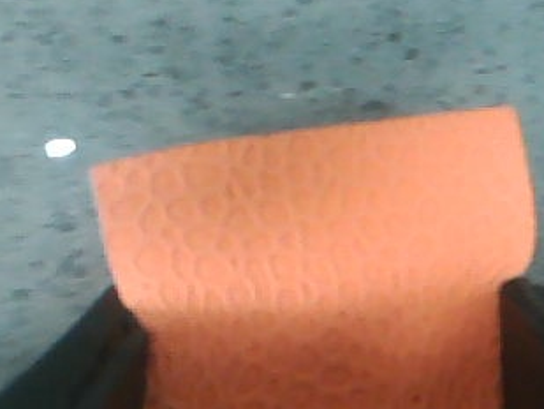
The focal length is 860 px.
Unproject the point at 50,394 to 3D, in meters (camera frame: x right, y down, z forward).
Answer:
(-0.023, 0.019, 0.092)

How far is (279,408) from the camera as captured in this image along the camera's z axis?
111 mm

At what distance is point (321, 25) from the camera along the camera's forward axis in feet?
0.605

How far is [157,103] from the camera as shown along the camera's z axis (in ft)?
0.593

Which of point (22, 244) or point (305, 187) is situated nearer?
point (305, 187)

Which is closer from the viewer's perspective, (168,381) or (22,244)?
(168,381)

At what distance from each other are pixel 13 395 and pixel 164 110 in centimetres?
9.7

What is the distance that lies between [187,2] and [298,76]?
29 mm

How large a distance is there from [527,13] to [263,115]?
0.063m

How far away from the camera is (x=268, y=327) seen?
112 millimetres

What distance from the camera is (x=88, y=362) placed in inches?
3.87

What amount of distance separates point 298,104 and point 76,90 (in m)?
0.046

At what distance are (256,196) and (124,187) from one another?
17 millimetres

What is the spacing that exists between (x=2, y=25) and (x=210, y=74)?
44 millimetres

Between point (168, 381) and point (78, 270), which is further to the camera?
point (78, 270)

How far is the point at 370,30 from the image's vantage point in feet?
0.604

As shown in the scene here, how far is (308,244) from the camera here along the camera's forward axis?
113mm

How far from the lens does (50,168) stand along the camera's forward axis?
0.178 m

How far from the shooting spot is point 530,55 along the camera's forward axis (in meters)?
0.183

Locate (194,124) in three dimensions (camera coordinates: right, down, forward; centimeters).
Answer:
(-1.6, -1.7, 18.0)

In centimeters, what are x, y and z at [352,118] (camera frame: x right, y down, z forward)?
(1.7, -1.8, 18.1)
